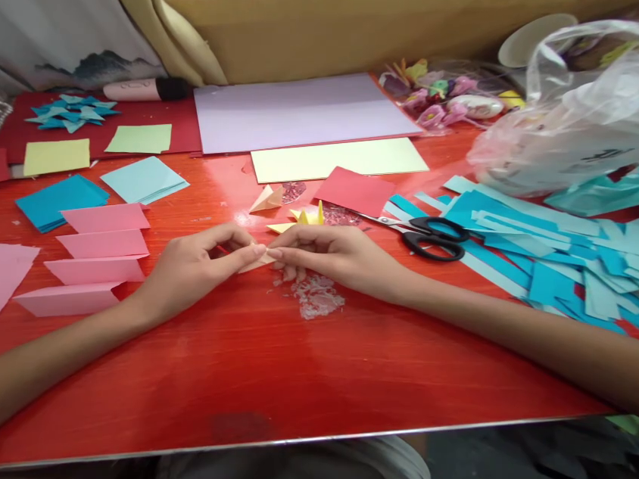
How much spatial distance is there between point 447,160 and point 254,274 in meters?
0.316

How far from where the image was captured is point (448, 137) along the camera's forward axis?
1.324ft

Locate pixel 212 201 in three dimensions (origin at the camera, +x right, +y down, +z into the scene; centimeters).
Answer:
(-11.8, -5.8, 25.0)

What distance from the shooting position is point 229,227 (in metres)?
0.175

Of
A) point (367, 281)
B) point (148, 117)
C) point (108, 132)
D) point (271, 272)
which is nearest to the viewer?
point (367, 281)

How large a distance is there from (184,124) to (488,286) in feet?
1.438

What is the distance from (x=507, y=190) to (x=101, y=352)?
0.440 meters

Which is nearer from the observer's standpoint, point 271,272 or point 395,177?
point 271,272

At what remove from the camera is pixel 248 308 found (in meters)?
0.200

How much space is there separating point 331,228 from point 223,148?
0.736ft

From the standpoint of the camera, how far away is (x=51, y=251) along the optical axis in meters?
0.171

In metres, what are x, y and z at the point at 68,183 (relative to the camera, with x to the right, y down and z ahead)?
(-0.298, -0.093, 0.212)

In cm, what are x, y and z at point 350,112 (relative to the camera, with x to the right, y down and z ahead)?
(4.1, -25.5, 40.2)

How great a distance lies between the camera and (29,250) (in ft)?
0.535

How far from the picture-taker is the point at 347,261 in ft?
0.625

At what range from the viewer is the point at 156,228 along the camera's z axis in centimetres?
21.6

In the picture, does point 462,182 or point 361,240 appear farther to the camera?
point 462,182

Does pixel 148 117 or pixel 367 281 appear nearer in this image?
pixel 367 281

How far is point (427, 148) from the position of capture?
382 mm

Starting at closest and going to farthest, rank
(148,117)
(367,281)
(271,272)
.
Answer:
1. (367,281)
2. (271,272)
3. (148,117)

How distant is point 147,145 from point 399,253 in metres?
0.352

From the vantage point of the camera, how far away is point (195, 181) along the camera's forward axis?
26.1 cm

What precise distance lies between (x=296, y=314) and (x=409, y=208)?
0.652 ft
